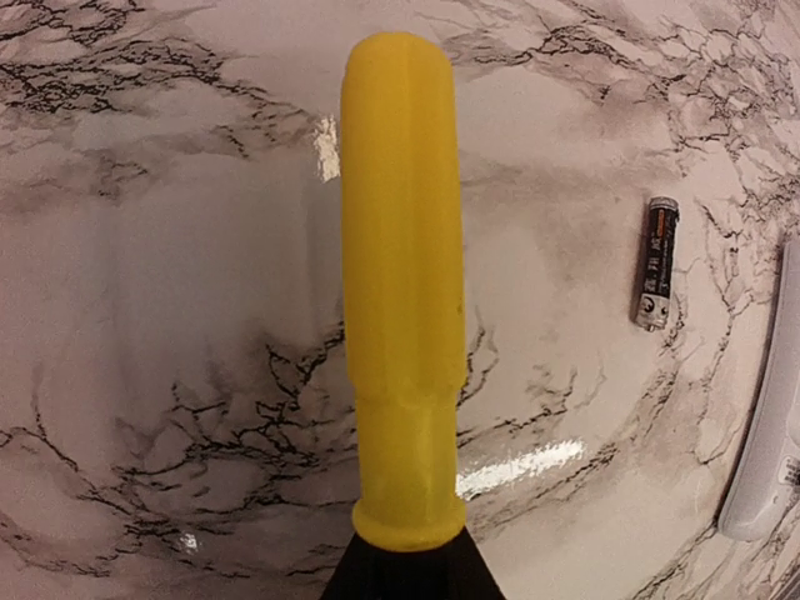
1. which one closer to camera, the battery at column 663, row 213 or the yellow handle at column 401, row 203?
The yellow handle
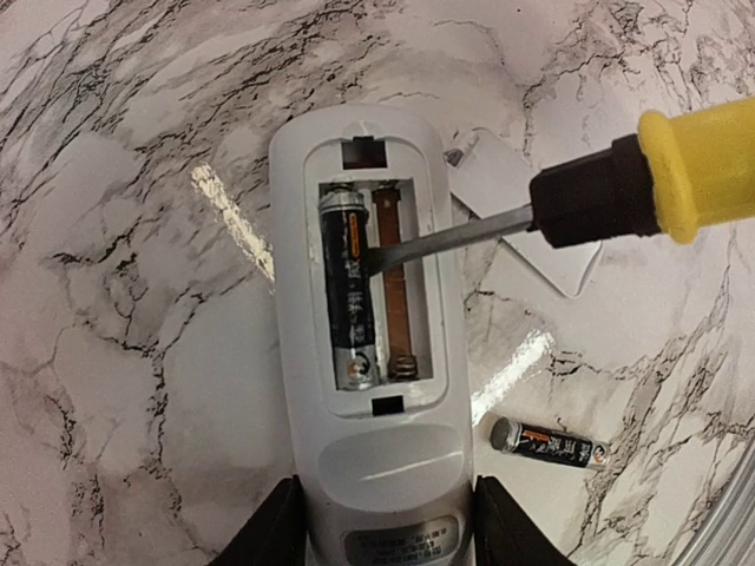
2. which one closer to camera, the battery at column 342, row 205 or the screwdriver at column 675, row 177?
The screwdriver
